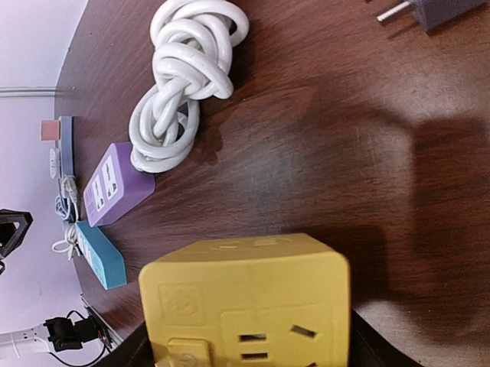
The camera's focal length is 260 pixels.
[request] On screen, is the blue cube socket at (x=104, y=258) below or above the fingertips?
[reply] In the photo, the blue cube socket at (x=104, y=258) is above the fingertips.
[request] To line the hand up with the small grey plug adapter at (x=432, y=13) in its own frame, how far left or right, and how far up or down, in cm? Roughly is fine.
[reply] To line the gripper up with the small grey plug adapter at (x=432, y=13) in its own frame, it should move 6 cm right and 12 cm up.
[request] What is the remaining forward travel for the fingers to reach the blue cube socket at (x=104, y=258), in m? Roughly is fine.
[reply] To be level with the blue cube socket at (x=104, y=258), the gripper must still advance 0.16 m.
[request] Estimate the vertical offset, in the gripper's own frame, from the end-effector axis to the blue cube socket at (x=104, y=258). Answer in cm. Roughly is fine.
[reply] For the arm to point straight at the blue cube socket at (x=104, y=258), its up/down shift in the end effector's frame is 12 cm down.
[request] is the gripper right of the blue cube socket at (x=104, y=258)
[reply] Yes.
